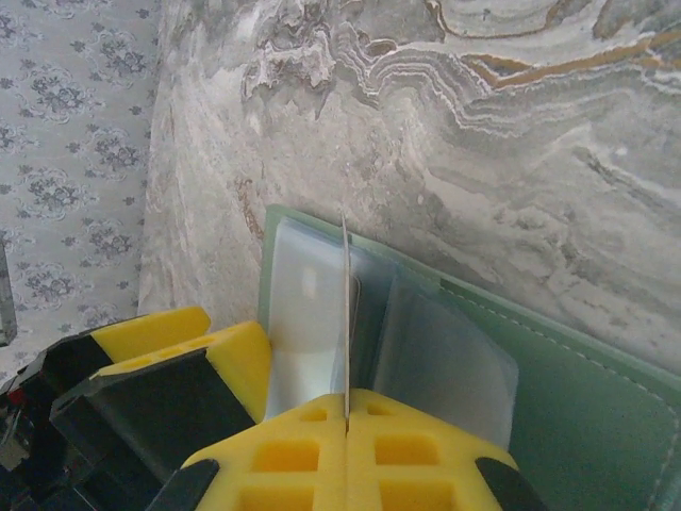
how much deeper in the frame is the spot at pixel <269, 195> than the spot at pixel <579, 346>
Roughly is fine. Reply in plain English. 5 in farther.
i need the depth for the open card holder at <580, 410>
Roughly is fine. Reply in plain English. It's roughly 3 in from the lens.
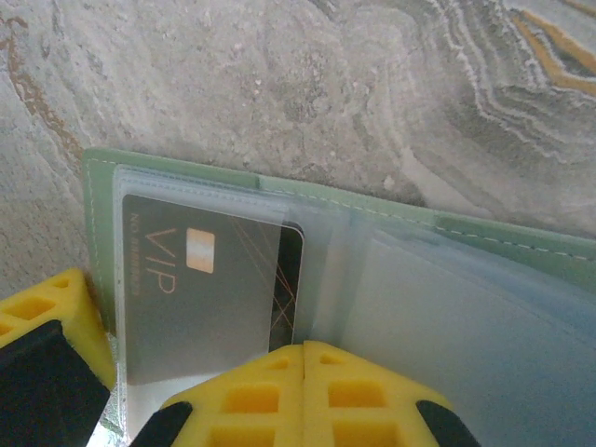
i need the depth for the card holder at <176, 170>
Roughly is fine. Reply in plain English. It's roughly 4 in from the lens.
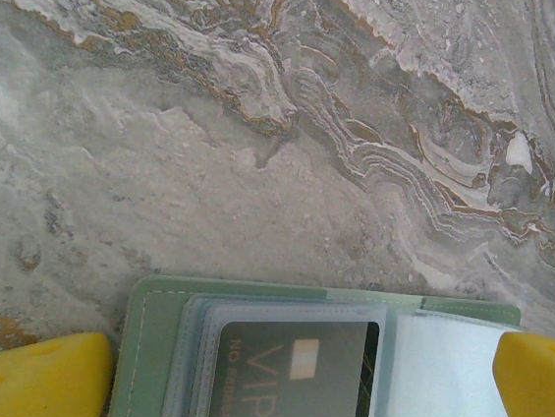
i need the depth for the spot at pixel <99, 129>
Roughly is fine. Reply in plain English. It's roughly 4 in from the lens.
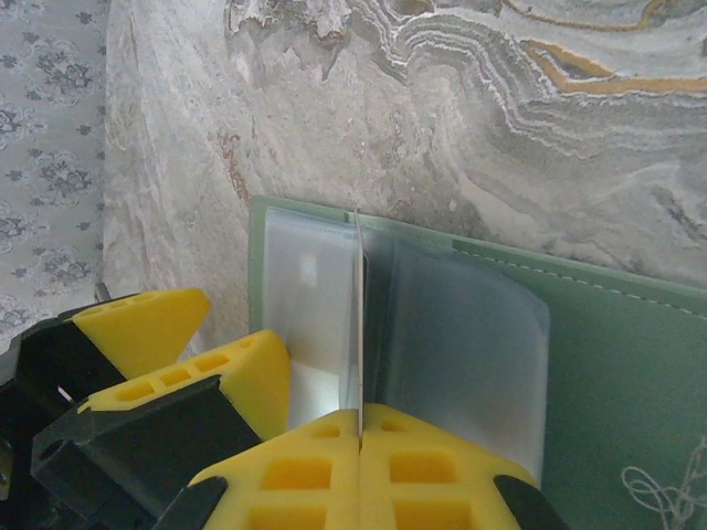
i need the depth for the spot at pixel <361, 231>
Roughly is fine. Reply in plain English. It's roughly 5 in from the lens.
